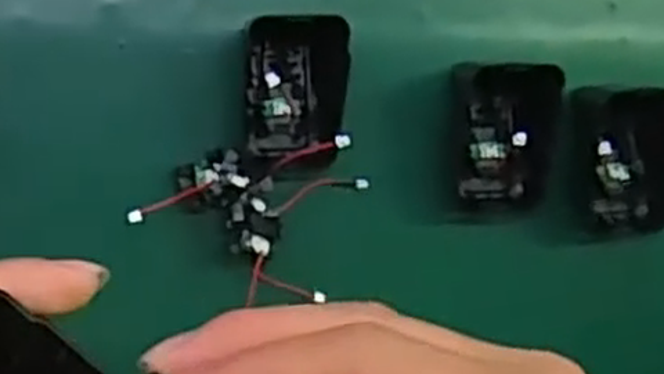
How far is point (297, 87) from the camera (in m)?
0.427
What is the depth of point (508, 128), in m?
0.442
